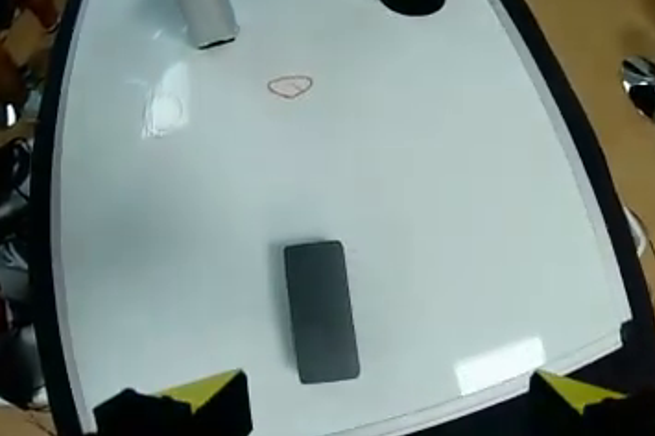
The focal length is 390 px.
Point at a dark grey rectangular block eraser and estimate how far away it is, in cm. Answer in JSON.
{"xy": [314, 265], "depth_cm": 30.1}
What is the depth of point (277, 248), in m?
0.34
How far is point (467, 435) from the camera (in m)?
0.32
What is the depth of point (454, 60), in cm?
39.3
